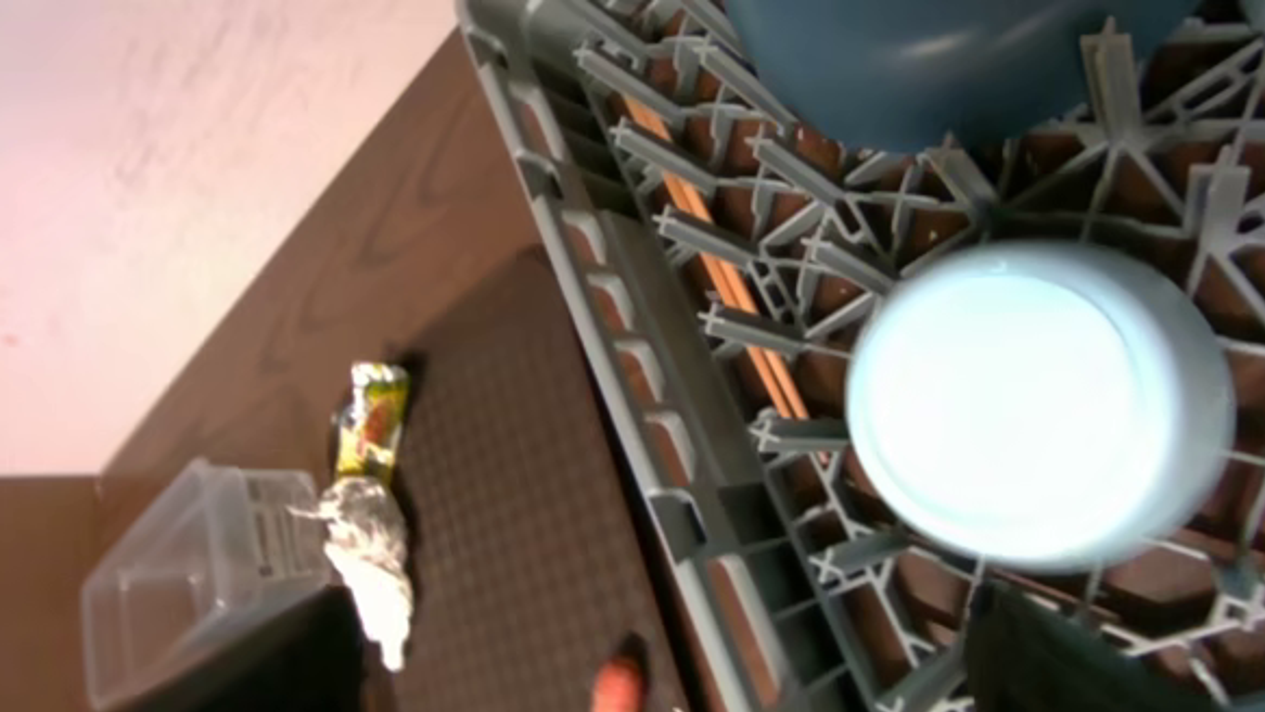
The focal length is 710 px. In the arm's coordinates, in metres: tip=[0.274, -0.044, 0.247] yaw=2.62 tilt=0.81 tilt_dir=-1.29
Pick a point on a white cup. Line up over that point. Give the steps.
White cup: pixel (1042, 389)
Spot straight below the gripper: (964, 536)
Gap right in the image ≈ 0.026 m
Gap up in the image ≈ 0.046 m
Image right, in the arm's axes = (cos(yaw), sin(yaw)) = (cos(2.62), sin(2.62)) = (-0.867, 0.498)
Image up, in the arm's axes = (-sin(yaw), cos(yaw)) = (-0.498, -0.867)
Move = gap right × image right + gap up × image up = 0.026 × (-0.867, 0.498) + 0.046 × (-0.498, -0.867) = (-0.045, -0.027) m
Goal = tip + move = (0.274, -0.044) + (-0.045, -0.027) = (0.229, -0.071) m
Distance to move = √((-0.045)² + (-0.027)²) = 0.052 m
Already lined up (within 0.02 m)? 0.052 ≥ 0.02, so no
